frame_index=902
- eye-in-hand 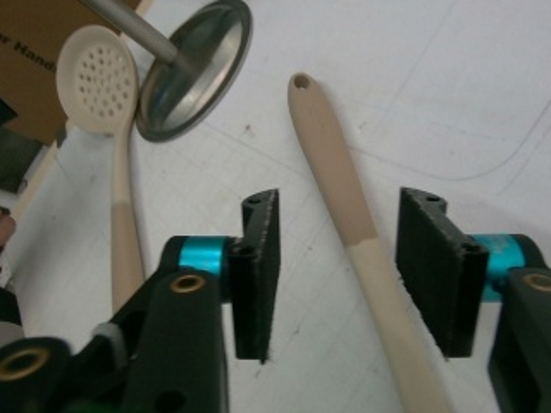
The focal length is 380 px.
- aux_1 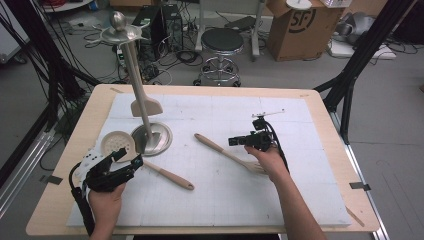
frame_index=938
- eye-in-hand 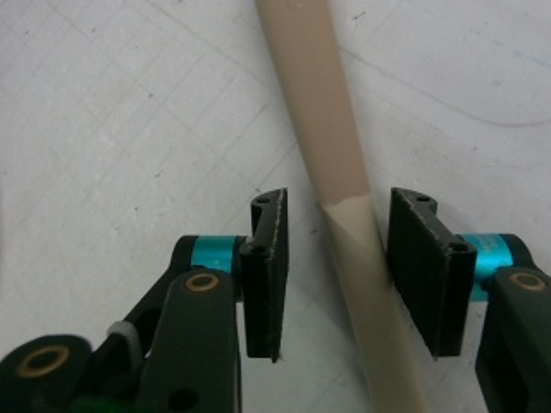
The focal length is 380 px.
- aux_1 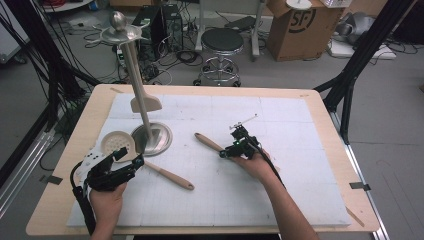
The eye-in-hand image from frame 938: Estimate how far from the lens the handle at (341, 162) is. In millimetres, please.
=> roughly 96 mm
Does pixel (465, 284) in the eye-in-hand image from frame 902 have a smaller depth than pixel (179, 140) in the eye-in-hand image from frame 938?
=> yes
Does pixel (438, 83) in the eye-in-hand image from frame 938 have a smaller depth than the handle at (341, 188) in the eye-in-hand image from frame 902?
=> yes
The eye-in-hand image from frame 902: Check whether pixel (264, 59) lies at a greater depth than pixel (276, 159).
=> yes
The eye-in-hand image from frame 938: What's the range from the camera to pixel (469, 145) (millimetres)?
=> roughly 105 mm
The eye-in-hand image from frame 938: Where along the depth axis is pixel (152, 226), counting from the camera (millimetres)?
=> roughly 141 mm
